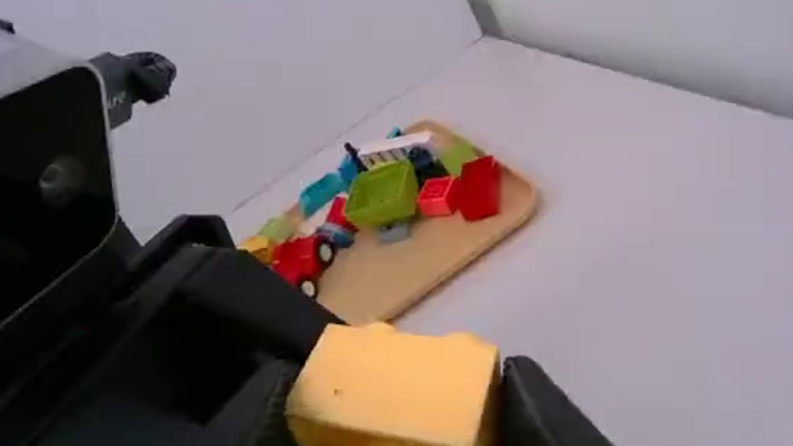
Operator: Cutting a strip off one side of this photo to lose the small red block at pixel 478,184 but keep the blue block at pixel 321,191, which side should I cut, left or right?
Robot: Right.
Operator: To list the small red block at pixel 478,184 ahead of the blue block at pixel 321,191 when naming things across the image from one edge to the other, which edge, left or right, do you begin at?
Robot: Right.
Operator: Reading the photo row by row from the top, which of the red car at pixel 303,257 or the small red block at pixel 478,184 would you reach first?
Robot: The small red block.
